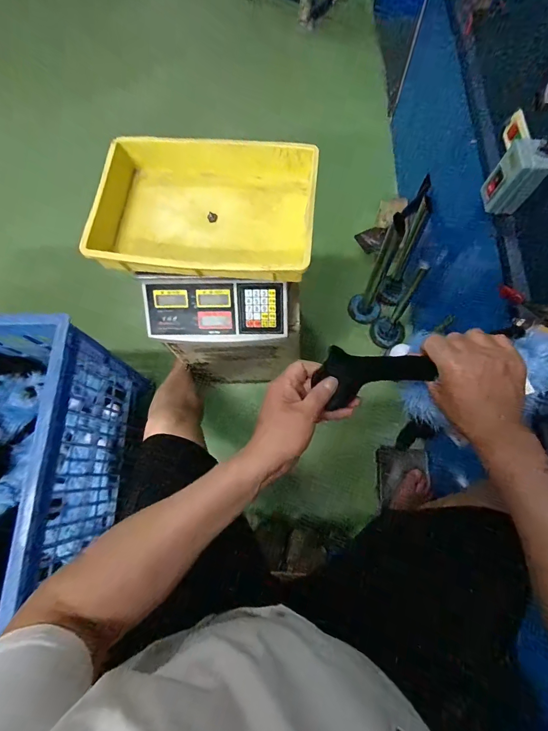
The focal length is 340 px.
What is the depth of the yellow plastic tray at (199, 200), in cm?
58.8
